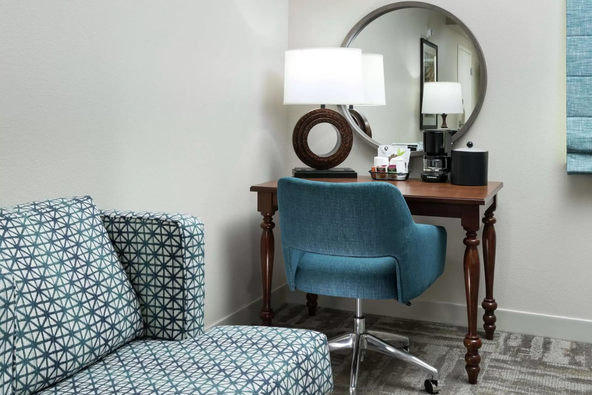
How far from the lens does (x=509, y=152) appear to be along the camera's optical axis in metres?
2.54

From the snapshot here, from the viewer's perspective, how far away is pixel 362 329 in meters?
2.15

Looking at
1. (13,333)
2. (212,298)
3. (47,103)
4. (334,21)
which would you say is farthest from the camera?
(334,21)

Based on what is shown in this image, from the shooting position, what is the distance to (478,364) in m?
2.03

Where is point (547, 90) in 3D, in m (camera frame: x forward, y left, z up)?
(2.45, -1.09, 0.46)

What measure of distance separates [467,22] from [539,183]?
79 cm

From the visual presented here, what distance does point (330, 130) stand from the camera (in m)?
2.86

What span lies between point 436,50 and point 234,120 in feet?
3.26

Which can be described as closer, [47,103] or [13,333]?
[13,333]

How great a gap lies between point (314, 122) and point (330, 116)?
0.08 m

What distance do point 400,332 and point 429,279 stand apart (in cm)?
73

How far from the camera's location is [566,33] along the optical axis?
2372 mm

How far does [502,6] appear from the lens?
8.19 feet

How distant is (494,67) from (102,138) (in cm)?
172

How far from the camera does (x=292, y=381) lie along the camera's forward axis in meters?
1.28

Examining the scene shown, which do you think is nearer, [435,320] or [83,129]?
[83,129]

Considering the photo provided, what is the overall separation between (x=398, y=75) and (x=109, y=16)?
1.40 m

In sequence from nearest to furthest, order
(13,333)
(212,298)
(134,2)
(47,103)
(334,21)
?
(13,333), (47,103), (134,2), (212,298), (334,21)

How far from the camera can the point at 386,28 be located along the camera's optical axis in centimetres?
271

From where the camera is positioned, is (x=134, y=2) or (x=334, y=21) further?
(x=334, y=21)

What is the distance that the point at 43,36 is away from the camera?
61.2 inches

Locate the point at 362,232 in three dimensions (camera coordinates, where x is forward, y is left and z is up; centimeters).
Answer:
(179, -21, -11)

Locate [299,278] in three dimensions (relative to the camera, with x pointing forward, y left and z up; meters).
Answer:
(2.01, -0.01, -0.29)
